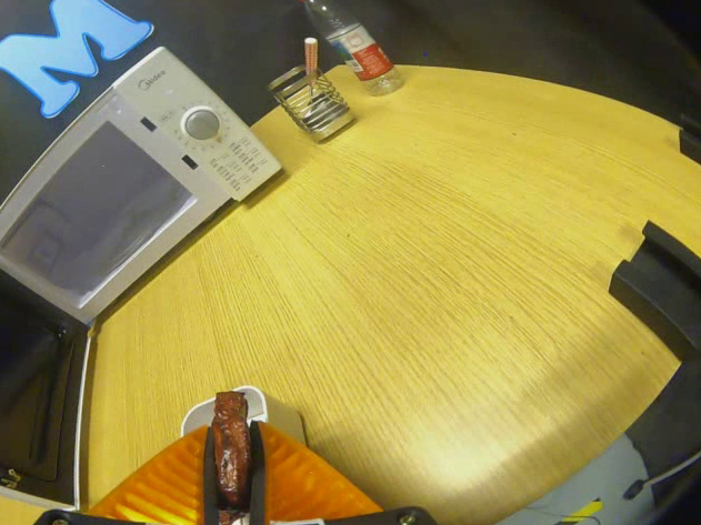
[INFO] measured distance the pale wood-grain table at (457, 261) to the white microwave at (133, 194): 37.2 centimetres
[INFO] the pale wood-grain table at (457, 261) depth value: 25.4 centimetres
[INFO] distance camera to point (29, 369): 26.9 centimetres
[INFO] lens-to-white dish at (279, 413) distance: 18.6 centimetres
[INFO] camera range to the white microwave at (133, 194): 38.1 centimetres
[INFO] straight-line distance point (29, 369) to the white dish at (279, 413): 32.4 centimetres
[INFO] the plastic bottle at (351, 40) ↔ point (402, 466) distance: 50.3 centimetres
